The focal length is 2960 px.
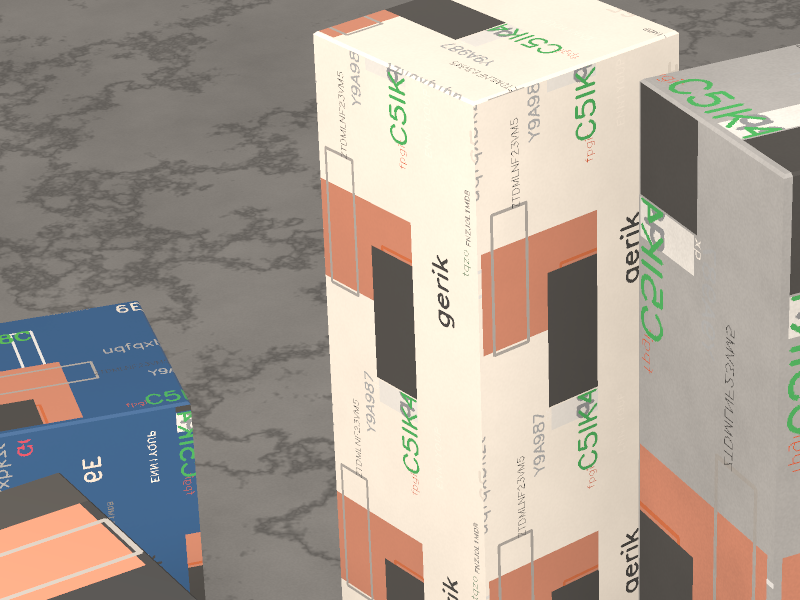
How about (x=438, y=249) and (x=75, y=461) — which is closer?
(x=438, y=249)

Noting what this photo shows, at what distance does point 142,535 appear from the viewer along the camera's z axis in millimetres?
912

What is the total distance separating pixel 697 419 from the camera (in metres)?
0.78

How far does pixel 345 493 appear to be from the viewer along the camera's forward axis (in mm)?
881

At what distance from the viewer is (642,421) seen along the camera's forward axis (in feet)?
2.67

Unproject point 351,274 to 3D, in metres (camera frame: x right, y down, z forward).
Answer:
(-0.014, -0.007, 0.841)

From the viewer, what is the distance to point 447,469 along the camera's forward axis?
0.83 m

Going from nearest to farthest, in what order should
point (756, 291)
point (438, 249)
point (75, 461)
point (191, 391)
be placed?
point (756, 291) < point (438, 249) < point (75, 461) < point (191, 391)

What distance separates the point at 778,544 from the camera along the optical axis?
76.0 centimetres

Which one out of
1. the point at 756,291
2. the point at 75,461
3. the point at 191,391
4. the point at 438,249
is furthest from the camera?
the point at 191,391

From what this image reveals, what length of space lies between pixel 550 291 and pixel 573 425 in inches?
1.81

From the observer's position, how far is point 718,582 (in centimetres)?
79.3

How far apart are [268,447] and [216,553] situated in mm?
70

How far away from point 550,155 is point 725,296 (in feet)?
0.23

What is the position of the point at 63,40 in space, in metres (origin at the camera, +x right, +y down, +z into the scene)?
(-0.156, -0.120, 1.373)

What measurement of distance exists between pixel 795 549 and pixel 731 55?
0.59 m

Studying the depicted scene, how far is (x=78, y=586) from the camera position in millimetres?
552

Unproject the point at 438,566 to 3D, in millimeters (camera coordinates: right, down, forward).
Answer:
(11, 77, 853)

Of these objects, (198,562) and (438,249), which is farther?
(198,562)

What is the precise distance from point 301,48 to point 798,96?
62.0 centimetres

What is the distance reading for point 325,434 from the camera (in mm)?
1033

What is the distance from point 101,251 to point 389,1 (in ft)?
0.94
